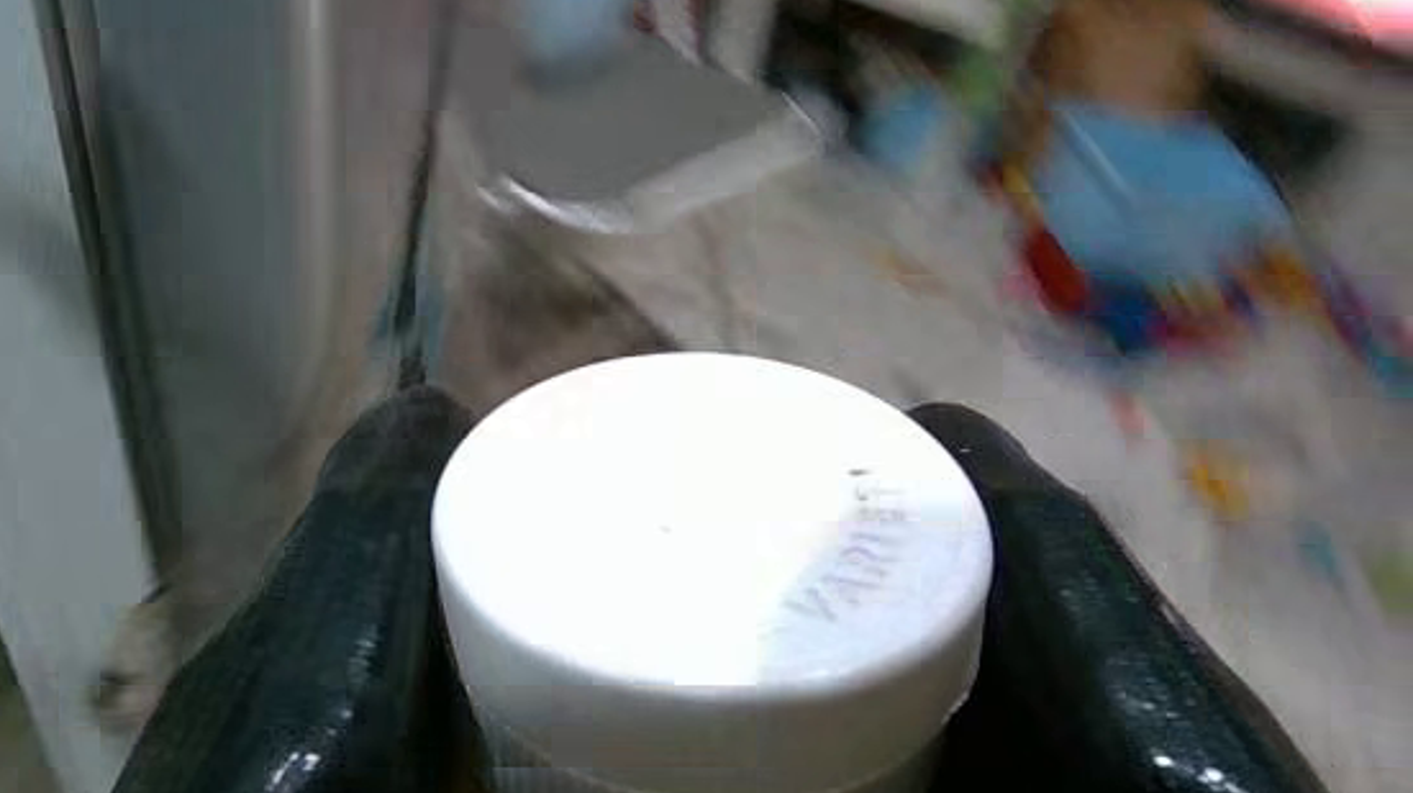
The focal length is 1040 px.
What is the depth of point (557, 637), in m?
0.059
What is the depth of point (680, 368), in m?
0.083
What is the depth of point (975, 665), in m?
0.064
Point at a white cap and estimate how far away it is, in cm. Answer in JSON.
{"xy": [714, 565], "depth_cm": 6.4}
